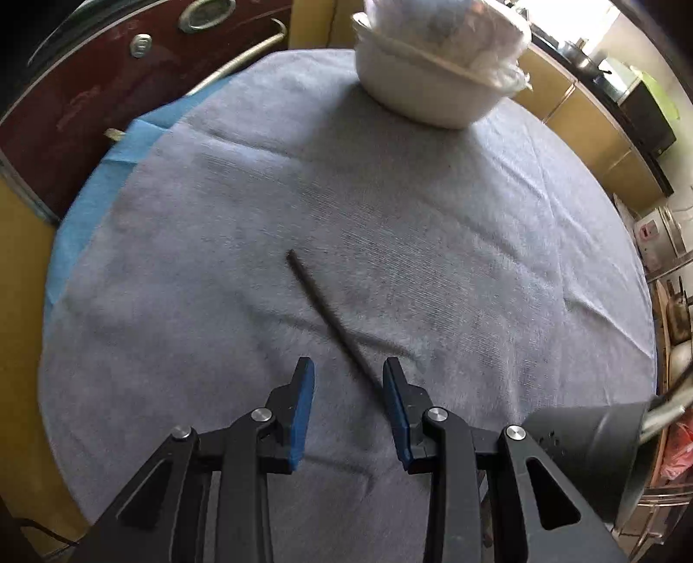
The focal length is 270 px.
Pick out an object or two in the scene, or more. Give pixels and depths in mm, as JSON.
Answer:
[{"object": "lone dark chopstick", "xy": [333, 322], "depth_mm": 144}, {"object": "grey cloth", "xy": [433, 216], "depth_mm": 180}]

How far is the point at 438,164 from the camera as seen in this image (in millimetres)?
200

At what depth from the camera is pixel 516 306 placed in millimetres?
172

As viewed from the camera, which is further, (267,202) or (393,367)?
(267,202)

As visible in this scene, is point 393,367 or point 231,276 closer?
point 393,367

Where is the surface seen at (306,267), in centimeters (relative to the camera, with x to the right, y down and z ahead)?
(-2.3, -1.7, 15.0)

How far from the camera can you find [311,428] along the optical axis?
12.5 cm

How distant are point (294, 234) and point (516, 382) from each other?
7.13 inches

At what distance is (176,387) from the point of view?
0.117 meters

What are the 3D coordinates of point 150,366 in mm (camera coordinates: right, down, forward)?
(-111, 39, 117)

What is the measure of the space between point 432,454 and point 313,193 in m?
0.160

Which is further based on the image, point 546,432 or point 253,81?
point 253,81

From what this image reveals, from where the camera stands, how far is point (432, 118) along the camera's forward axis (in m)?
0.203

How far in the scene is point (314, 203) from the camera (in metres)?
0.164

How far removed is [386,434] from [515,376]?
0.102 metres

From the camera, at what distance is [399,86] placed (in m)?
0.177

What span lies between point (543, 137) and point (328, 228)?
1.436 feet

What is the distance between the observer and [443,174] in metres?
0.197
